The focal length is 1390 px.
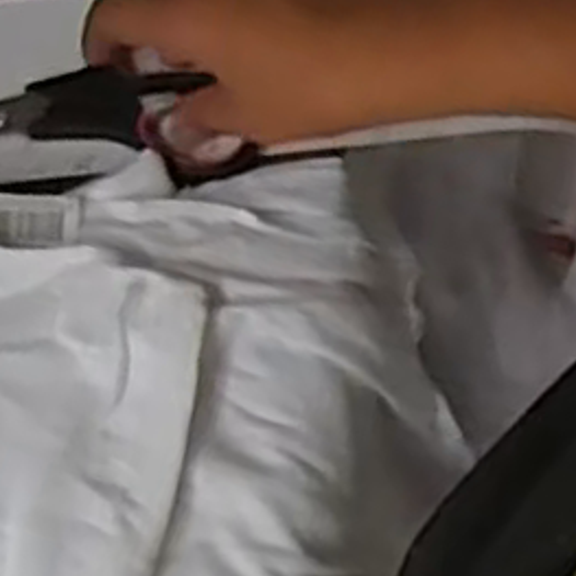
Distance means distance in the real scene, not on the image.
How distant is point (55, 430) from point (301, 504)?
0.084 metres

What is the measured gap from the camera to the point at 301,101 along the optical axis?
449 millimetres

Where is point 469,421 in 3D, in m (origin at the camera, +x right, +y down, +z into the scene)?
(0.116, 0.085, 0.885)

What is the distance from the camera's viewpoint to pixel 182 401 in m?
0.459

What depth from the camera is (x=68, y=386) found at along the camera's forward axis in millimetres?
466

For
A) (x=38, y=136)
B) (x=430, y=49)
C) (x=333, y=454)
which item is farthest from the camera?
(x=38, y=136)

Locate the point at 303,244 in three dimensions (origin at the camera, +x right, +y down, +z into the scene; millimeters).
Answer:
(6, -16, 501)

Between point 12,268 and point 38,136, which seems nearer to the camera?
point 12,268

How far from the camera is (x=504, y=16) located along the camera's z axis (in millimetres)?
430

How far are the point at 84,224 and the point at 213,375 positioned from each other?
0.072m

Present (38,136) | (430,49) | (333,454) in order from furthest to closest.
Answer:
(38,136)
(333,454)
(430,49)

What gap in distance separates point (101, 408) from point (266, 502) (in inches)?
2.46

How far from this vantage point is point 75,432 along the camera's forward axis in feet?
1.492

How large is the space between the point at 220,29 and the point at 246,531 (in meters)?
0.164

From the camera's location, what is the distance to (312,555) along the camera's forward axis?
46.3 cm

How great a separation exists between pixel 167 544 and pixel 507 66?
0.186m

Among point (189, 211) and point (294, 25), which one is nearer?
point (294, 25)

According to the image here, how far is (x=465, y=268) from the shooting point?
0.911m

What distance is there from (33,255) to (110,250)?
1.04 inches

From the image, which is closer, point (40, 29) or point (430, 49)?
point (430, 49)

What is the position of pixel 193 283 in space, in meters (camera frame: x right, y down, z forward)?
(-0.031, -0.002, 0.468)

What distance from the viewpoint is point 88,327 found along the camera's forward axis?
468 millimetres

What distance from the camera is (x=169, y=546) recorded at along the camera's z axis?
452 mm
